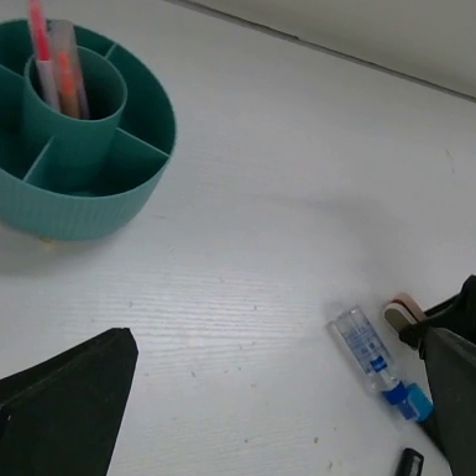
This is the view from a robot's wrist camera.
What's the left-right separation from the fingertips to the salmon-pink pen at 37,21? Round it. left: 15 cm
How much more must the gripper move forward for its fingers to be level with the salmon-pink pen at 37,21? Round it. around 23 cm
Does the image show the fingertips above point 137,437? yes
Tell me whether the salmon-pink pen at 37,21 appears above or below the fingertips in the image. above
